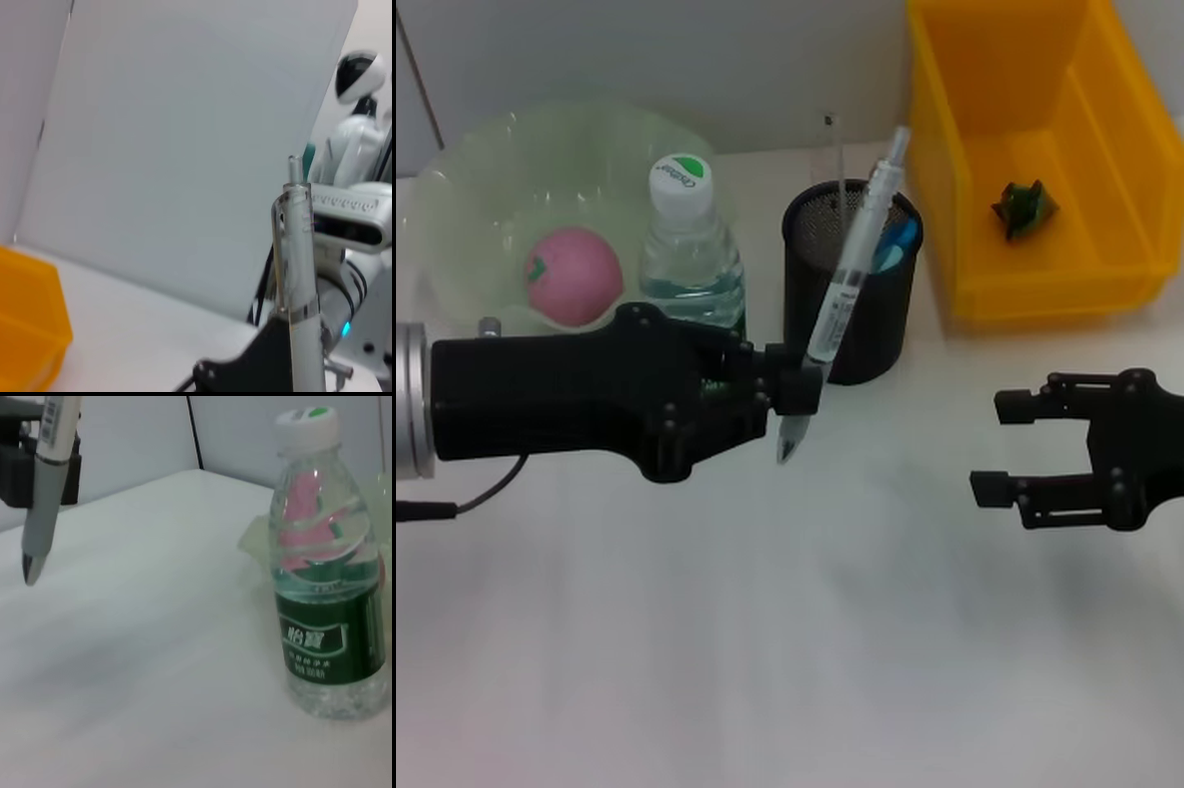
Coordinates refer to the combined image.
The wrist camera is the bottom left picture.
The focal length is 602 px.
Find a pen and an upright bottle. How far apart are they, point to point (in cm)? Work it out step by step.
Pen: at (54, 429), depth ≈ 30.4 cm
Upright bottle: at (327, 580), depth ≈ 32.4 cm
Offset across the image ≈ 16.1 cm
Depth offset = 32.4 − 30.4 = 2.0 cm
Straight-line distance = √(offset across the image² + depth offset²) = √(16.1² + 2.0²) = 16.2 cm
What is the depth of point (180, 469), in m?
0.94
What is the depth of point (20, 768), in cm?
38.2
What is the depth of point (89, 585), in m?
0.62
